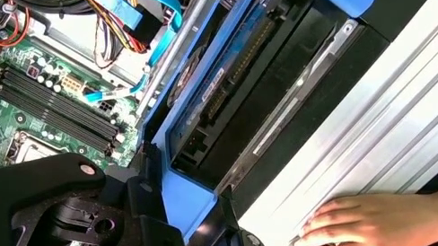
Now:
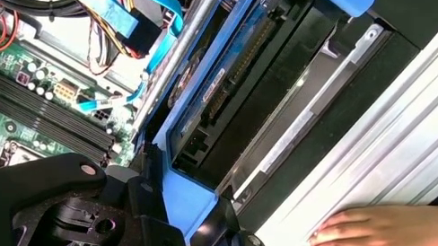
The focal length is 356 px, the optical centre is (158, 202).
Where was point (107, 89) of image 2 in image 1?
[111, 82]
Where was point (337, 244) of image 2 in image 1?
[328, 230]
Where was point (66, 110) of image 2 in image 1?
[73, 102]
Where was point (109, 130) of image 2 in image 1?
[112, 121]
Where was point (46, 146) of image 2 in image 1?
[53, 136]
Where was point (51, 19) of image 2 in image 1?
[61, 16]
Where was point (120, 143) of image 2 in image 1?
[123, 133]
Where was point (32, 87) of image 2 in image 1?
[41, 80]
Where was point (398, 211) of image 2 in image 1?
[387, 199]
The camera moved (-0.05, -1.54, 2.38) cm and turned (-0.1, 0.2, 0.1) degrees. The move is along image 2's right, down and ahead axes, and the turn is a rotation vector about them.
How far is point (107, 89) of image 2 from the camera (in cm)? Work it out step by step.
Same point in image 1: (111, 82)
Lens distortion: small
Corrected for the turn = (111, 82) rotated by (0.1, -0.2, -0.1) degrees = (109, 81)
Shift in y = 81 − 89 = -8 px, too small to triangulate
Depth ≈ 35.6 cm
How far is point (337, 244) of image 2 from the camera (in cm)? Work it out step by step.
Same point in image 1: (328, 230)
Lens distortion: small
Corrected for the turn = (328, 230) rotated by (0.1, -0.2, -0.1) degrees = (327, 229)
Shift in y = 229 − 244 = -15 px
Pixels from centre = 229 − 202 = 27 px
Depth = (focal length × move down − pixels from centre × move ahead) ÷ shift = (356 × (-1.54) − 27 × 2.38) ÷ (-15) = (-548.24 − 64.26) ÷ (-15) = -612.5 ÷ (-15) = 40.8 cm
